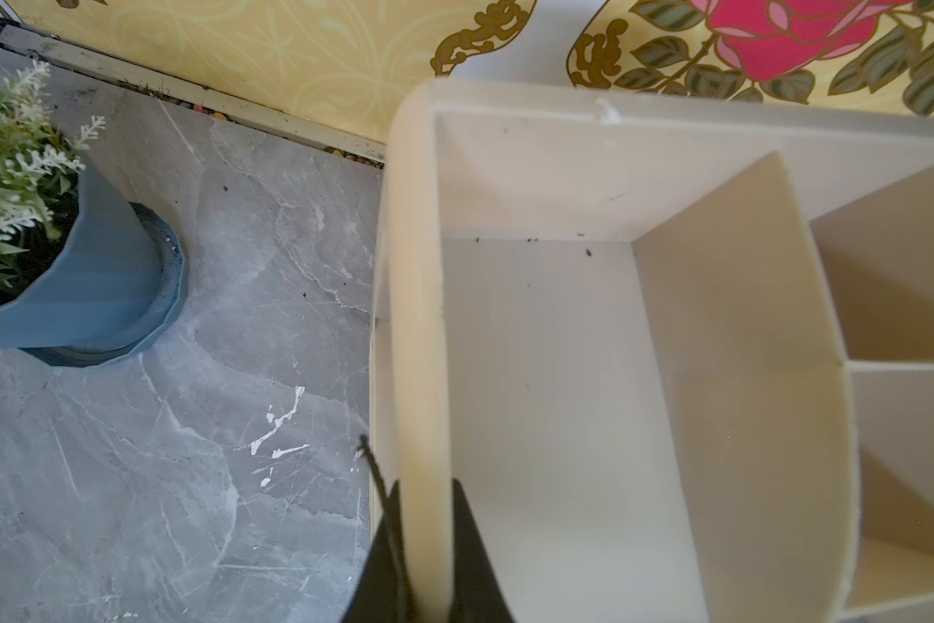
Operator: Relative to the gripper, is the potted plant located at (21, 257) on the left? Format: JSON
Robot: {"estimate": true}
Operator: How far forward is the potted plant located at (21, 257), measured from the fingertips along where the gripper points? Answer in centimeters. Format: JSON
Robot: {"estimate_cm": 11.8}
